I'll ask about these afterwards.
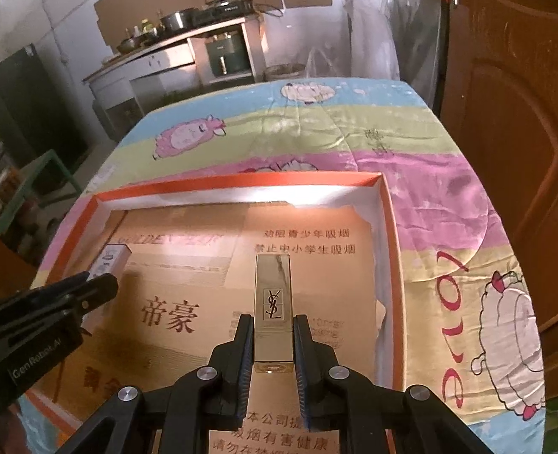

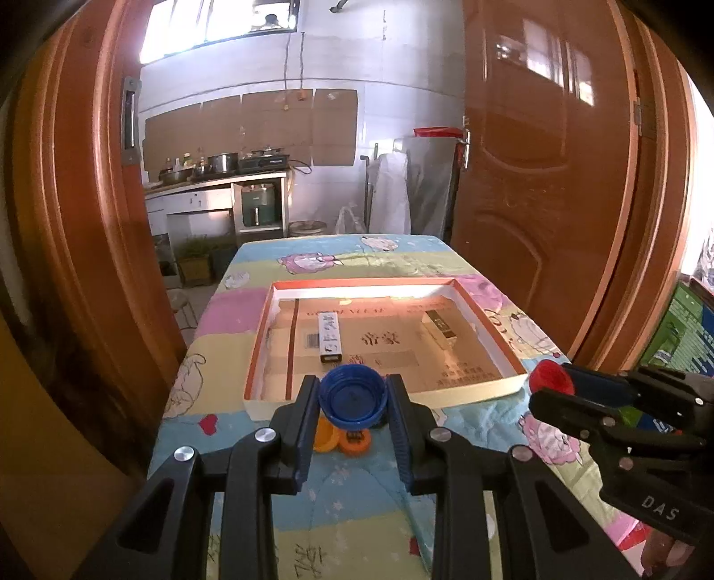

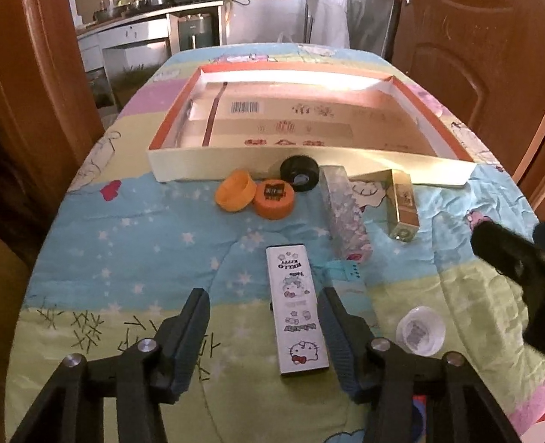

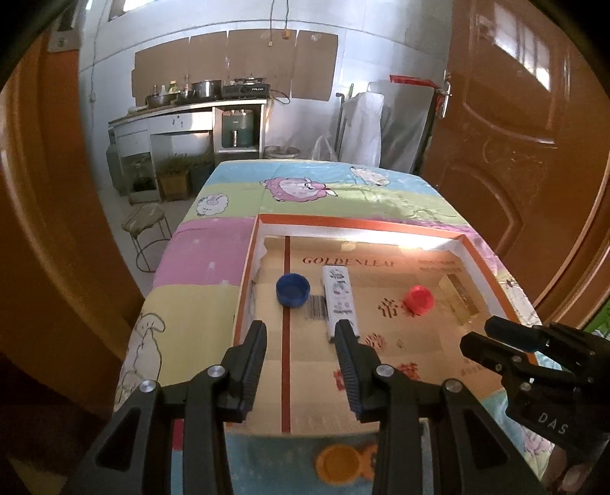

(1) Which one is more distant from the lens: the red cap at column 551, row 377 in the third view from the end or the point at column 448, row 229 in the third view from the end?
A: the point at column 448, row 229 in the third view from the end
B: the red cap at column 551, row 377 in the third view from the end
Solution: A: the point at column 448, row 229 in the third view from the end
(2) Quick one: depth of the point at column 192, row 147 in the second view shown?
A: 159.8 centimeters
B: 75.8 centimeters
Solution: A: 159.8 centimeters
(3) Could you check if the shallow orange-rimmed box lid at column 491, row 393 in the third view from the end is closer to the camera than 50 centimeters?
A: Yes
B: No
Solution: A: Yes
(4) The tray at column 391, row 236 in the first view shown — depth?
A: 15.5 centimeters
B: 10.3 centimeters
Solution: A: 15.5 centimeters
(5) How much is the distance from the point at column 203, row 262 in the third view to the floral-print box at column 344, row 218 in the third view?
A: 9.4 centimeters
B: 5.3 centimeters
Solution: A: 9.4 centimeters
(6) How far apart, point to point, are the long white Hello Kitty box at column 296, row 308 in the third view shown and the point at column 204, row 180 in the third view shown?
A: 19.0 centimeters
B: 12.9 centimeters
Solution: B: 12.9 centimeters
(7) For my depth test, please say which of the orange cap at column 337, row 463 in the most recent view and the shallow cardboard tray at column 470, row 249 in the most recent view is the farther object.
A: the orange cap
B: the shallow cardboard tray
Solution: B: the shallow cardboard tray
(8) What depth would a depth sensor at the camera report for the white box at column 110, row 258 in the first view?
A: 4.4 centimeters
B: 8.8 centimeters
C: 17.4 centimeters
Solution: C: 17.4 centimeters
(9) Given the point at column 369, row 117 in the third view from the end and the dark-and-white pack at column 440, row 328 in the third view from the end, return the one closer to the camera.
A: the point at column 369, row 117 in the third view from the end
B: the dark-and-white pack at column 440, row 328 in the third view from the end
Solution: B: the dark-and-white pack at column 440, row 328 in the third view from the end
